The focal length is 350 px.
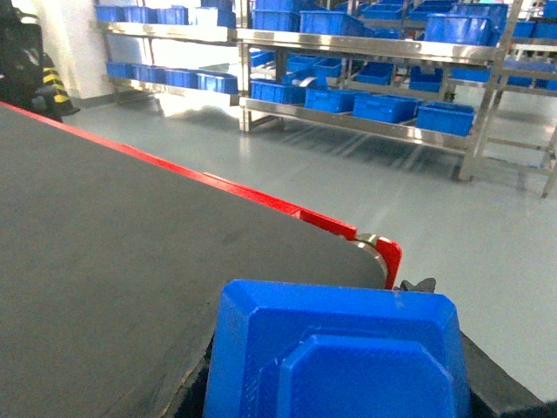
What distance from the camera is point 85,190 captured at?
0.612m

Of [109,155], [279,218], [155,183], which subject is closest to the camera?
[279,218]

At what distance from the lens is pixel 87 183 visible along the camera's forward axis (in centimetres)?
63.6

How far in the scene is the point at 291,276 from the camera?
43.0 cm

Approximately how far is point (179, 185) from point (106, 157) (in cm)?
23.0

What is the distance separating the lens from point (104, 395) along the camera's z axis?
28.8 centimetres

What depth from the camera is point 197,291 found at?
401 millimetres

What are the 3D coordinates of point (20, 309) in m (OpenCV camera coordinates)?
(-0.278, 0.096, 0.367)

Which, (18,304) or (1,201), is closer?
(18,304)

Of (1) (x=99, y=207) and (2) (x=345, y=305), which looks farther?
(1) (x=99, y=207)

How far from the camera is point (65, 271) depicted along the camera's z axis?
42.2 centimetres

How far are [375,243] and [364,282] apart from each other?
0.278ft

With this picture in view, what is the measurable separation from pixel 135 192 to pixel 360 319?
0.618 meters

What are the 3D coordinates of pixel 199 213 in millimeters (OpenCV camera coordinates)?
(-135, -6, 549)

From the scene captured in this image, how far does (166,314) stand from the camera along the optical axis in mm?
369

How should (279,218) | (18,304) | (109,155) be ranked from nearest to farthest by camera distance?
(18,304)
(279,218)
(109,155)

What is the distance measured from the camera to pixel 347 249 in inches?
19.28

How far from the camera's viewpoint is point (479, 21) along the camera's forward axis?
209.7cm

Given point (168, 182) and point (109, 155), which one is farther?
point (109, 155)

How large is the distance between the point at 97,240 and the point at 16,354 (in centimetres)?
18.9

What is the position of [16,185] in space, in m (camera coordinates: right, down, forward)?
(-0.481, -0.057, 0.622)
